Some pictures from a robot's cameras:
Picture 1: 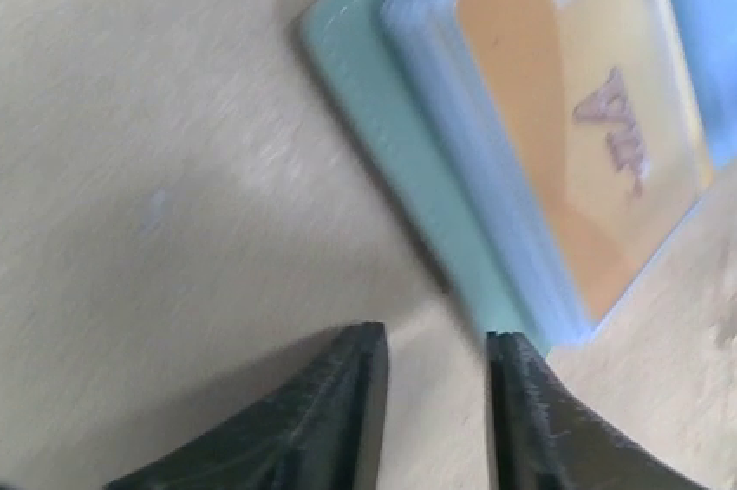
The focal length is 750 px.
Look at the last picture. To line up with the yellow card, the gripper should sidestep right.
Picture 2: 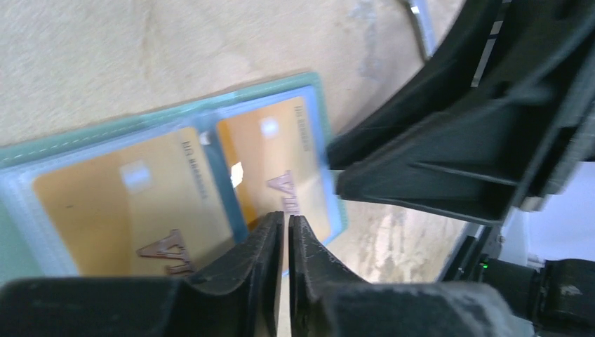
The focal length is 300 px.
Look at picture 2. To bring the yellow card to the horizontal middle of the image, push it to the right.
